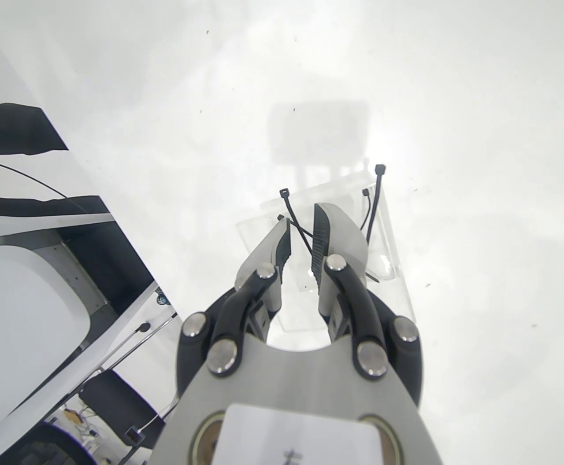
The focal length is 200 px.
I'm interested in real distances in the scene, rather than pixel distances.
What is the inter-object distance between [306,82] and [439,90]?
8.0 centimetres

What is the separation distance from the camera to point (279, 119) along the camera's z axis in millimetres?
140

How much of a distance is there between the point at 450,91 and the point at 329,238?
0.112 metres

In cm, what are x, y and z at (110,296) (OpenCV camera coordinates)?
(-45.7, 19.2, 47.8)

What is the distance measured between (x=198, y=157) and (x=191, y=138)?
16mm

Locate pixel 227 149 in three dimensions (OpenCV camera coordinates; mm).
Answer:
(-57, -54, 157)

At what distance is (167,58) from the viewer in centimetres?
14.5

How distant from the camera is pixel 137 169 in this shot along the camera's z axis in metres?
0.184

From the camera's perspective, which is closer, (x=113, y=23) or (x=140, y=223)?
(x=113, y=23)

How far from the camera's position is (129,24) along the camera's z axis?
5.62 inches

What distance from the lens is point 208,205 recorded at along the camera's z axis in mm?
178

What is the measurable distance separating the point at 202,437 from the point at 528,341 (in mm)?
227

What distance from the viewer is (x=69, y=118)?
0.183 m

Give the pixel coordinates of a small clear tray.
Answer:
[394,258]

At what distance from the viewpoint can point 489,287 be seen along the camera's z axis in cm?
14.3

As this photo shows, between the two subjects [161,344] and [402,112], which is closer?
[402,112]

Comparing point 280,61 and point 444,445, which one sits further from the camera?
point 444,445

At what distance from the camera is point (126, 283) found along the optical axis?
0.495 meters
